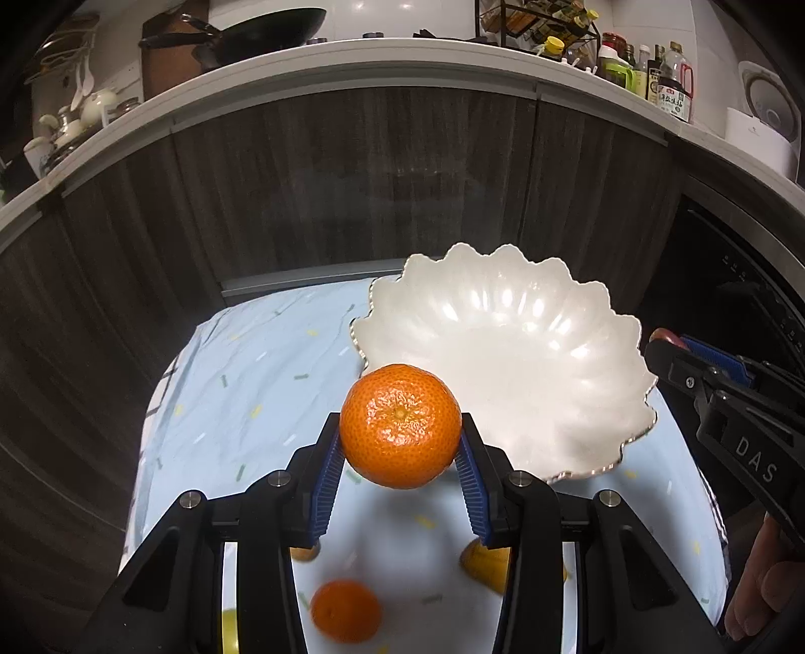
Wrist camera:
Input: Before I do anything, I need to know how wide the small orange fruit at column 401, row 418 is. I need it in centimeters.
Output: 3.9 centimeters
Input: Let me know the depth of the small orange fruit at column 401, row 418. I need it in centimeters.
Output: 9.4 centimeters
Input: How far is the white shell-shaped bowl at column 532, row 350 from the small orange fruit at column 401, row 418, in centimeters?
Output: 26.4 centimeters
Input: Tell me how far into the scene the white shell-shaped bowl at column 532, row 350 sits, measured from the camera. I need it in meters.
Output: 0.314 meters
